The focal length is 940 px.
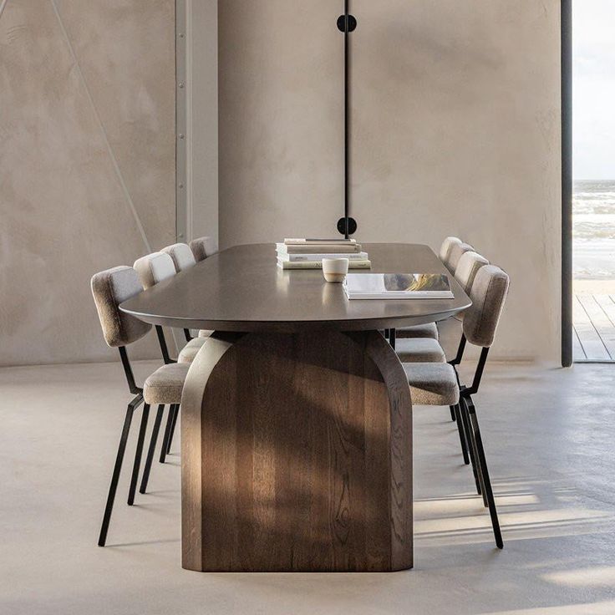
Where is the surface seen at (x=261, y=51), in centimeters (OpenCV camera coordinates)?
(-30, -167, 614)

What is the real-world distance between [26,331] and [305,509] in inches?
152

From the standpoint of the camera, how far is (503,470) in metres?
3.69

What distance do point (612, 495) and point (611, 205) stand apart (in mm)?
11025

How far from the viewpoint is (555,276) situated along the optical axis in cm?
612

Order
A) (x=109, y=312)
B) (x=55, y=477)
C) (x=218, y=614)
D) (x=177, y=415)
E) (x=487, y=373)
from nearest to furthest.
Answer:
(x=218, y=614), (x=109, y=312), (x=55, y=477), (x=177, y=415), (x=487, y=373)

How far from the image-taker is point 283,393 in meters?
2.58

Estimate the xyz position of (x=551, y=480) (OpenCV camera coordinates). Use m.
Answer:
(0.92, 0.65, 3.54)

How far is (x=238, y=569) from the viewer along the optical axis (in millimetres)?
2648

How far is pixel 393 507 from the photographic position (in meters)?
2.62

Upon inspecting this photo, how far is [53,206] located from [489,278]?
3832 millimetres

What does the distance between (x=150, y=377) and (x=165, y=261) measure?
1.73 feet

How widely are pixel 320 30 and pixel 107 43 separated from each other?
4.47 feet

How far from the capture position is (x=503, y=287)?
9.29 feet

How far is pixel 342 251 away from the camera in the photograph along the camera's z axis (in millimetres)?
3795

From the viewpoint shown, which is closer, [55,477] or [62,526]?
[62,526]

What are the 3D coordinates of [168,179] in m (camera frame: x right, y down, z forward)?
(-0.91, -0.83, 6.13)

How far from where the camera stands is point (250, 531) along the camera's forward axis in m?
2.63

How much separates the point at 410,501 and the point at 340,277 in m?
0.76

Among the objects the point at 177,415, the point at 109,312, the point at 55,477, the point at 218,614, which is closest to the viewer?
the point at 218,614

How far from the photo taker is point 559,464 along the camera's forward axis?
3.77 metres

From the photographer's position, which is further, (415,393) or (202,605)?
(415,393)

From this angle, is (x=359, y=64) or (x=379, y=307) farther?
(x=359, y=64)
